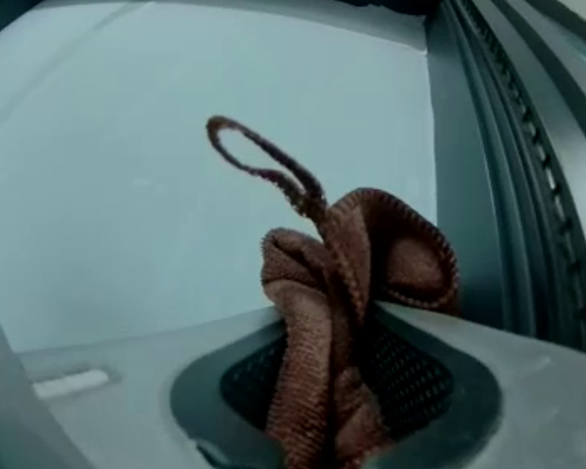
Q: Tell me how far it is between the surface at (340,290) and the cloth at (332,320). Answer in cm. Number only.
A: 1.2
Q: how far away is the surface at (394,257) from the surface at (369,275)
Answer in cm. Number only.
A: 1.2
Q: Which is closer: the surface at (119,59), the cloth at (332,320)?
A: cloth at (332,320)
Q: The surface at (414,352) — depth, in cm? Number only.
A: 7.3
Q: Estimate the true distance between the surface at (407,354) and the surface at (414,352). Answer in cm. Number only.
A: 0.4
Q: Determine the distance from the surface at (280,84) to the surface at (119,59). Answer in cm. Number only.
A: 17.7
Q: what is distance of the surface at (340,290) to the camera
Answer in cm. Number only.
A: 9.0
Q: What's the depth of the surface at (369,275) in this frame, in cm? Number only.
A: 9.1
